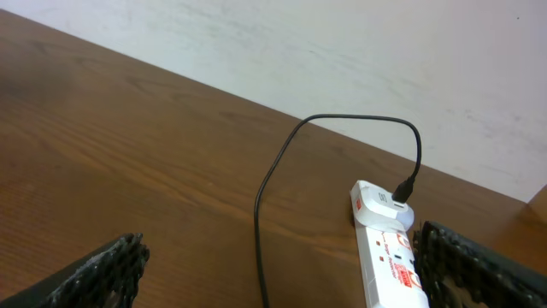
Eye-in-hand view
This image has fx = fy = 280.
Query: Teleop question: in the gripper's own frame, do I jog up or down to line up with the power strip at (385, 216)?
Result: down
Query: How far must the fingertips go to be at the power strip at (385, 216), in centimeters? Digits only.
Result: 27.5
